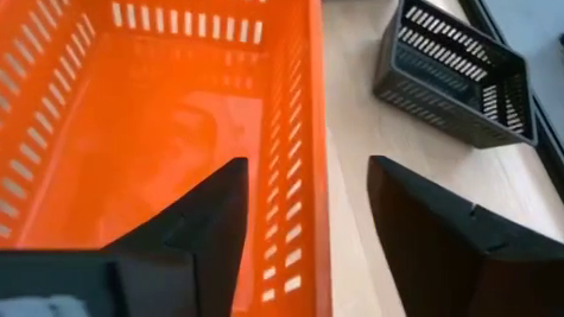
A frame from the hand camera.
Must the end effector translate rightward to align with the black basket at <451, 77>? yes
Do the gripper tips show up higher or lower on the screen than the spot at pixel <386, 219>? higher
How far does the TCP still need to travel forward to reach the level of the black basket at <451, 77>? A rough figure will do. about 306 millimetres
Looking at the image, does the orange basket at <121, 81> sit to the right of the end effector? no
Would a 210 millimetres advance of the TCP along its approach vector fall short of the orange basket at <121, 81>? no
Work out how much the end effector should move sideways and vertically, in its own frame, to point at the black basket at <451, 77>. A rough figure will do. 187 millimetres right, 62 millimetres down
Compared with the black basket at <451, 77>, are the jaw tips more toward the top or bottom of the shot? bottom
